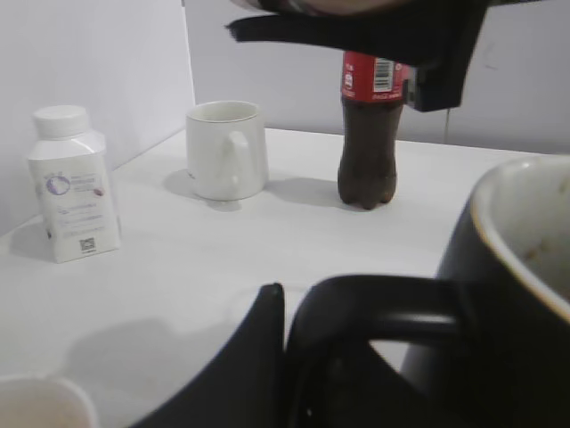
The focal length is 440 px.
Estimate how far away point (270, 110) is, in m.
0.718
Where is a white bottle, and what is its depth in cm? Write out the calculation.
Position in the image: (73, 195)
Endpoints: (58, 106), (84, 257)
Size in the image = √((84 − 58)² + (257 − 106)²) = 153 px
Actual size ≈ 12.9 cm
Distance = focal length × actual size ÷ size in the image = 440 × 12.9 ÷ 153 = 37.1 cm
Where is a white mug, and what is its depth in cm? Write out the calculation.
Position in the image: (227, 150)
Endpoints: (187, 153), (265, 148)
Size in the image = √((265 − 187)² + (153 − 148)²) = 78 px
Actual size ≈ 8.5 cm
Distance = focal length × actual size ÷ size in the image = 440 × 8.5 ÷ 78 = 47.9 cm
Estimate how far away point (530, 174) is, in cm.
10.1
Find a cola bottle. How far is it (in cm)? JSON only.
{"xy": [369, 135], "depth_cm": 42.8}
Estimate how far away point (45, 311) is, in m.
0.325
